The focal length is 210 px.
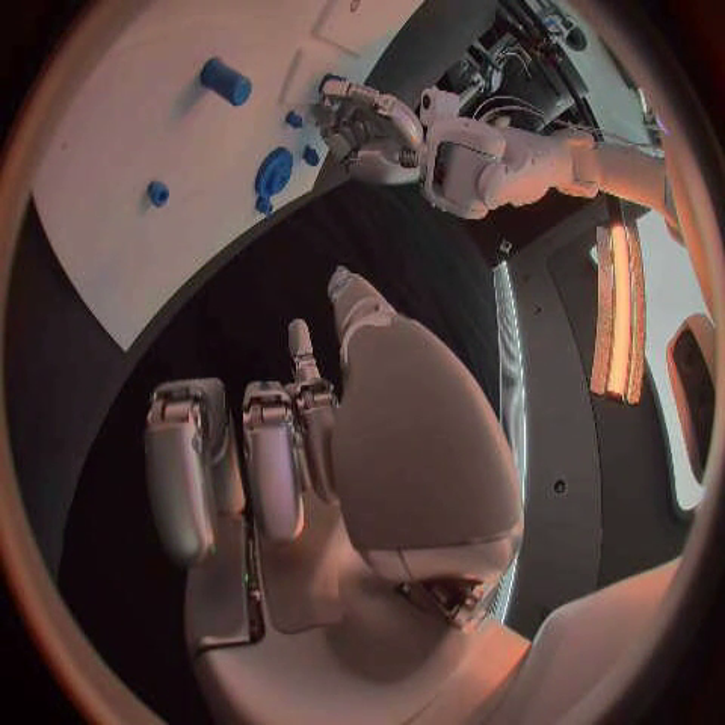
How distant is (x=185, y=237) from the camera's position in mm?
154

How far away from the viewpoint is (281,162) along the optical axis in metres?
0.20

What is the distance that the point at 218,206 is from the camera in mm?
172

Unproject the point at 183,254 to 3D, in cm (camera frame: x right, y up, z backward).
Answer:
(-19.3, 9.7, -16.7)

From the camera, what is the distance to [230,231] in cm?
22.7

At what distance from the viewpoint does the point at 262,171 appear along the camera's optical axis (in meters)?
0.19

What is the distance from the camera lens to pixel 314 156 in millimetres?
246

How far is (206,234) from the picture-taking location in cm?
18.4

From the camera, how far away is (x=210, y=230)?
0.19 metres

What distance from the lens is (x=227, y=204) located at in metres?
0.18
